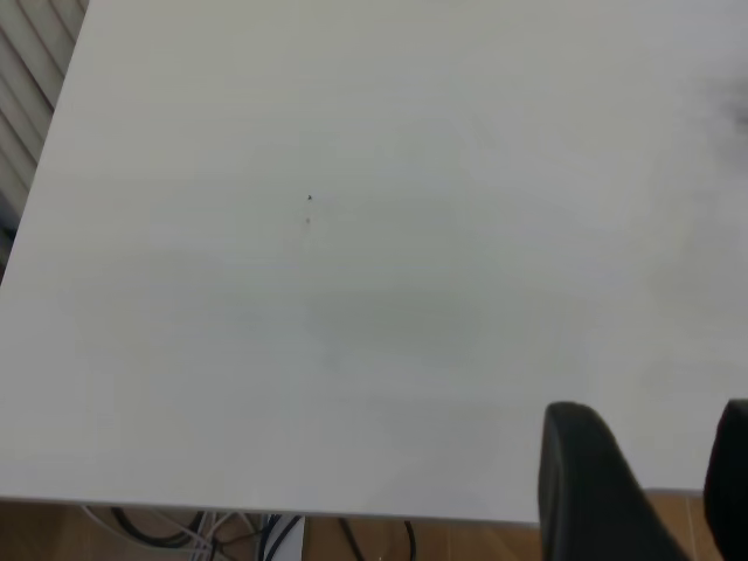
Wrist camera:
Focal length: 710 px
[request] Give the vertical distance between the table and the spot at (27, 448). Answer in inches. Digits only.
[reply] 0.0
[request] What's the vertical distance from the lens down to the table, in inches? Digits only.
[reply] 18.1
